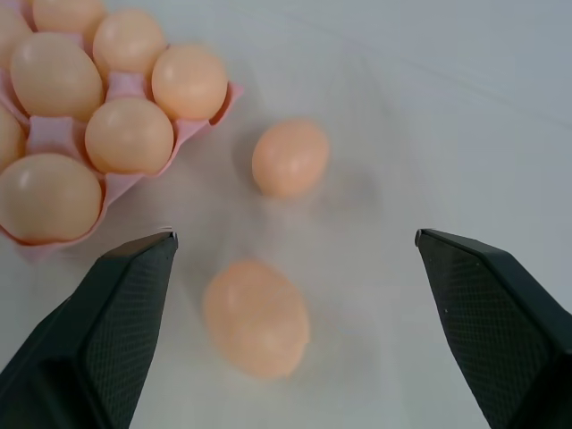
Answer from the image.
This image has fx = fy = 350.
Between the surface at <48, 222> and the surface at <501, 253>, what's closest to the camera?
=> the surface at <501, 253>
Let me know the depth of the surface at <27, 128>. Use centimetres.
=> approx. 15.5 cm
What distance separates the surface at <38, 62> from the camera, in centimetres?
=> approx. 15.6 cm
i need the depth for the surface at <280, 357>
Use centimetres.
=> approx. 11.6 cm
